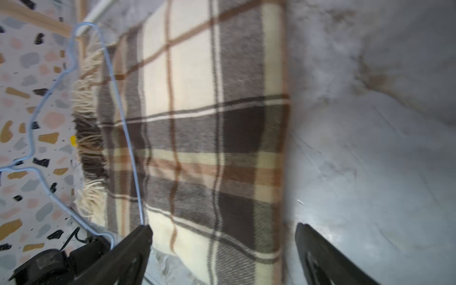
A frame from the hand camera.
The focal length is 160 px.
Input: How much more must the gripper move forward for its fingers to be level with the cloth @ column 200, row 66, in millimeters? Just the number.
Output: 130
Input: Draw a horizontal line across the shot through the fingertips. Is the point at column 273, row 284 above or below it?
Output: below
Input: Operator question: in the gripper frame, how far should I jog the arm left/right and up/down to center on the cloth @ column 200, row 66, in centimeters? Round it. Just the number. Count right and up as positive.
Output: -3, 8
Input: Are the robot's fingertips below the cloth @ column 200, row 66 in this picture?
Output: yes
